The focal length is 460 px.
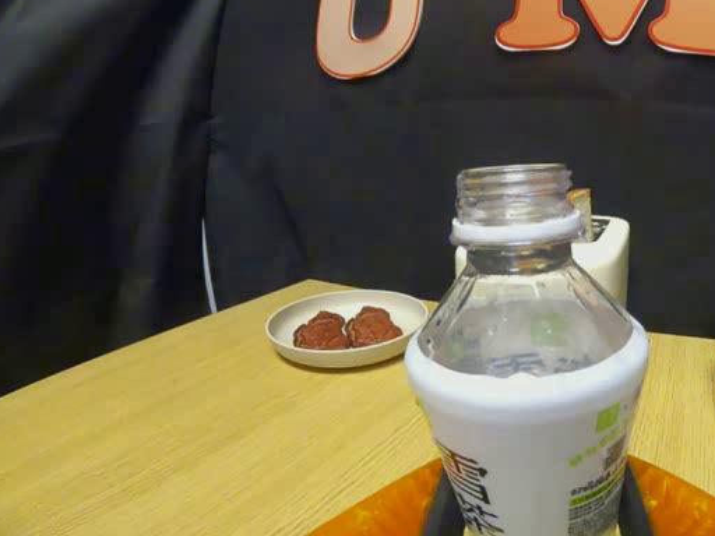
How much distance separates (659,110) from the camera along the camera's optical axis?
0.387m

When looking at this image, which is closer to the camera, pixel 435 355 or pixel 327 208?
pixel 435 355

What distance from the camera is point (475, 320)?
0.304ft

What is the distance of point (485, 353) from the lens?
0.285 feet

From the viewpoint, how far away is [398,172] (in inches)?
26.32

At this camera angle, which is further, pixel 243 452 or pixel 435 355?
pixel 243 452

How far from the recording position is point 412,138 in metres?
0.636

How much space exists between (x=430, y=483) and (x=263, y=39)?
0.993 meters

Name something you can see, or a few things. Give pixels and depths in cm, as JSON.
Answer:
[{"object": "bottle", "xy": [531, 411], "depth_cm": 7.8}]

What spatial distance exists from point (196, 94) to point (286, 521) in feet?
3.430

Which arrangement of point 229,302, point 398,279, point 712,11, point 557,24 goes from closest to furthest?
point 712,11
point 557,24
point 398,279
point 229,302

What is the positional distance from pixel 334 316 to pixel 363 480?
0.283 m

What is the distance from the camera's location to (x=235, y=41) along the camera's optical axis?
941 millimetres

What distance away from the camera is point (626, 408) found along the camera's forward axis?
3.16 inches

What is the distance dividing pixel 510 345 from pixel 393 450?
0.859ft

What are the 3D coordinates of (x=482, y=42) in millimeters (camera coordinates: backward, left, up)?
(-519, -135, 339)

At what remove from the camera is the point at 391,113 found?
65.3 cm

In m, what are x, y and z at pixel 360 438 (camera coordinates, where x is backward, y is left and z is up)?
(-0.332, 0.006, -0.147)
